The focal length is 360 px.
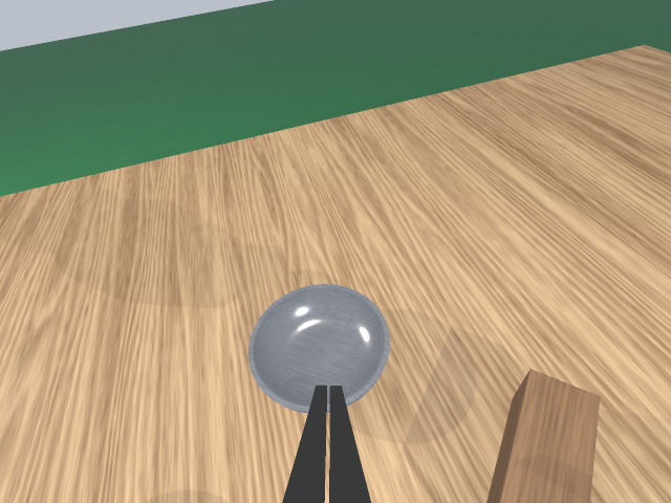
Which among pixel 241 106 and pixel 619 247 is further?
pixel 241 106

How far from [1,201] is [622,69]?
0.811 m

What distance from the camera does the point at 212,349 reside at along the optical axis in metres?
0.259

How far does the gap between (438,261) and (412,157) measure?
0.510ft

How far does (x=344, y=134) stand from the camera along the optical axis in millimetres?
454

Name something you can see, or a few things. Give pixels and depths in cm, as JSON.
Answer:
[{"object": "block", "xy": [546, 444], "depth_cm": 16.4}, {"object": "bowl", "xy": [319, 345], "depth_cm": 24.9}]

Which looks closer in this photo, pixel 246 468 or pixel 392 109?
pixel 246 468

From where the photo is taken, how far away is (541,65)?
6.600 feet

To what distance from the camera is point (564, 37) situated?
7.448 ft

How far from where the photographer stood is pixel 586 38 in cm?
222.3

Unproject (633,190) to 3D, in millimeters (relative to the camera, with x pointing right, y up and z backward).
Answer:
(271, 56, -332)

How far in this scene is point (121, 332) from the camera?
10.91 inches

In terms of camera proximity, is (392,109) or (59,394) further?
(392,109)

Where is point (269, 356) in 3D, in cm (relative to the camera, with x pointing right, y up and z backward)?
(-4.3, -6.9, -23.9)

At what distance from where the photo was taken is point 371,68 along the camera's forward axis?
2222 mm

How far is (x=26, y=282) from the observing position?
0.325m

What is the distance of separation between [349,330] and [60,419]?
195 mm

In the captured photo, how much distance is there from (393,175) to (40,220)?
0.379 meters
